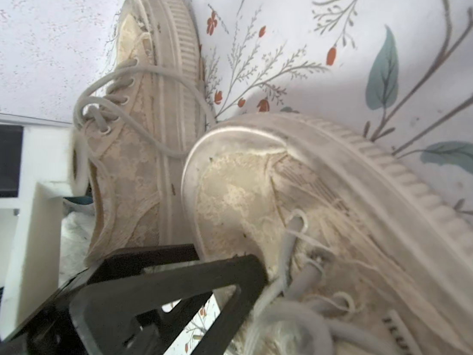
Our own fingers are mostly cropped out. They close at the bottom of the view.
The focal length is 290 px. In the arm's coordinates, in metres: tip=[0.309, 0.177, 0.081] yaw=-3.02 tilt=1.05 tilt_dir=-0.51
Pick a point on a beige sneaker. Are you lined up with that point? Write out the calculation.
Beige sneaker: at (348, 236)
Going straight down, the gripper lands at: (357, 306)
Error right in the picture ≈ 0.016 m (as if seen from straight overhead; perspective puts the point's pixel left of the landing spot)
Error up in the picture ≈ 0.033 m
Picture right, in the arm's axes = (cos(yaw), sin(yaw)) = (cos(-3.02), sin(-3.02)) = (-0.993, -0.121)
Picture up, in the arm's axes = (-sin(yaw), cos(yaw)) = (0.121, -0.993)
Move = error right × picture right + error up × picture up = 0.016 × (-0.993, -0.121) + 0.033 × (0.121, -0.993) = (-0.012, -0.035) m
Target = tip + move = (0.309, 0.177) + (-0.012, -0.035) = (0.297, 0.142) m
Distance to move = √((-0.012)² + (-0.035)²) = 0.037 m
Lined up (within 0.02 m)? 0.037 ≥ 0.02, so no
